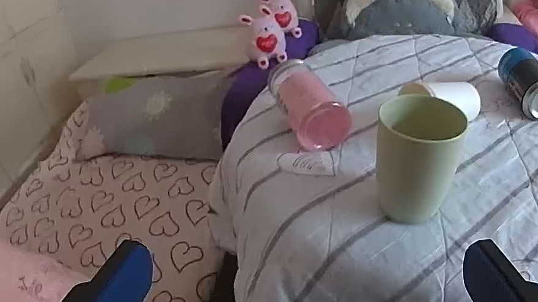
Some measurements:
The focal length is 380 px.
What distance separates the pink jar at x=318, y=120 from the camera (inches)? 16.8
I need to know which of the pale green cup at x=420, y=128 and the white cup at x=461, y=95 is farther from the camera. white cup
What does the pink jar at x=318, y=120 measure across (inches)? 2.3
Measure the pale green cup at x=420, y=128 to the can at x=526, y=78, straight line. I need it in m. 0.229
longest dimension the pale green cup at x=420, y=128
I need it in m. 0.119
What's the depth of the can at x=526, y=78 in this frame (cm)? 44.1
